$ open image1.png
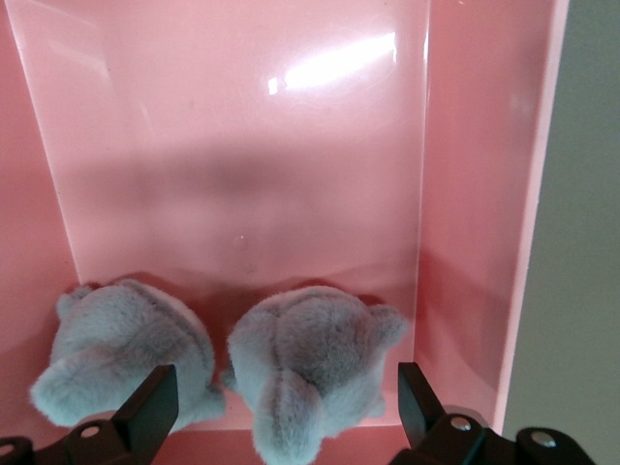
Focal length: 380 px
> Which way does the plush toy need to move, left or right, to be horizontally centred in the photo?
Right
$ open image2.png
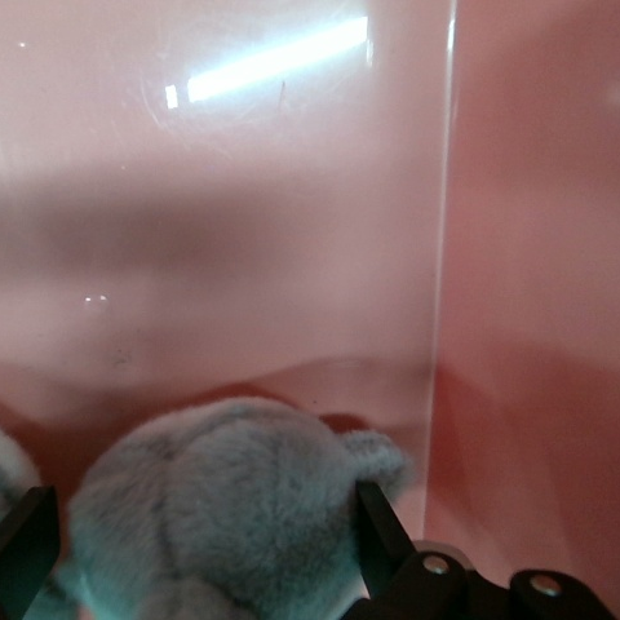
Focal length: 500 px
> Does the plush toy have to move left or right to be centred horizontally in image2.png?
Right
